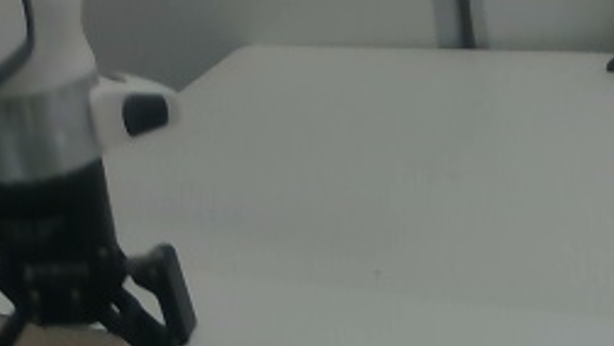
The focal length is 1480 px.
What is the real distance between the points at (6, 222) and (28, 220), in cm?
1.5
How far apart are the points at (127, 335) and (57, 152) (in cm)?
13.1
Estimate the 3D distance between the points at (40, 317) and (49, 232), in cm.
7.6
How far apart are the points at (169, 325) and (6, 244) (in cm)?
10.9
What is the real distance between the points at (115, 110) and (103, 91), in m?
0.015
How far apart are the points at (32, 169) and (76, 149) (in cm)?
2.7
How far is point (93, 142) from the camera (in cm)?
85.1
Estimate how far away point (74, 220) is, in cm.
86.1
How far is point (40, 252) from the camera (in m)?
0.862
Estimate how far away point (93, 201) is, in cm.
86.8
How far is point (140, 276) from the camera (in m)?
0.898
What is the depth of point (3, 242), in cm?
86.7
